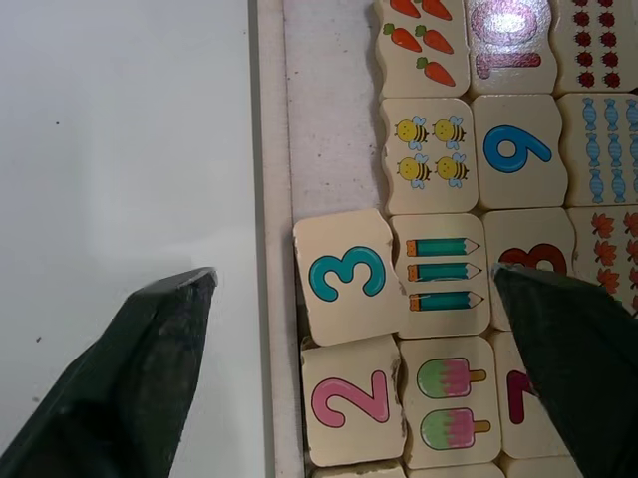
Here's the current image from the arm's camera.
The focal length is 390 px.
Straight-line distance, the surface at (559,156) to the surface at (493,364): 7 centimetres.
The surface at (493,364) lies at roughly 11 centimetres from the camera.
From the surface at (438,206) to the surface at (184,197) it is 8 centimetres.
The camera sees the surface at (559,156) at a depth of 12 centimetres.
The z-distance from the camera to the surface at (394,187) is 12 centimetres.
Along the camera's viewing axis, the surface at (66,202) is 11 centimetres out.
